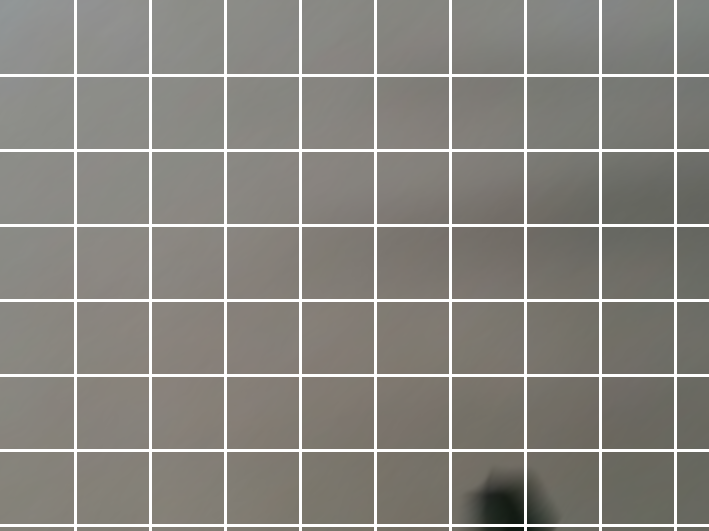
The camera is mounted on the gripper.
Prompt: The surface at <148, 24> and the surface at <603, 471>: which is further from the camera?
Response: the surface at <603, 471>

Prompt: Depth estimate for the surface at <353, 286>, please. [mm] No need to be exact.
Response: 631 mm

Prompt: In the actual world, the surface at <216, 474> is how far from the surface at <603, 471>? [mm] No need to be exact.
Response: 256 mm

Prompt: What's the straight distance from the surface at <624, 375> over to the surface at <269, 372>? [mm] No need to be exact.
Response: 229 mm

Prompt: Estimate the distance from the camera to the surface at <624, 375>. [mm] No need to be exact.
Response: 664 mm

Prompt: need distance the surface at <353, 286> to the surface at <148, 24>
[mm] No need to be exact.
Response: 208 mm

